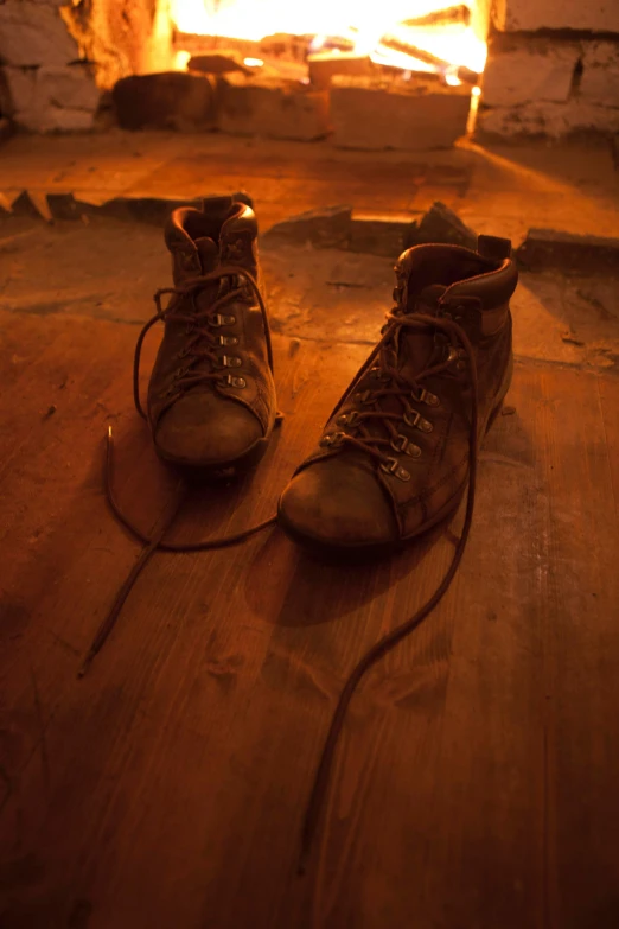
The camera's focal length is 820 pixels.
Measured from the camera, the closer of the point at (574, 394) and the point at (491, 642) is the point at (491, 642).
Of the pair the point at (611, 701) and the point at (29, 491), the one farther out is the point at (29, 491).
The camera sees the boot sole seen at (399, 543) at a depth of 0.698 metres.
In this image, the depth of the boot toe cap seen at (338, 507) is roughly 0.680 metres.
The actual distance between the point at (491, 642) and the boot toe cap seen at (338, 507) is close to 0.165 metres.
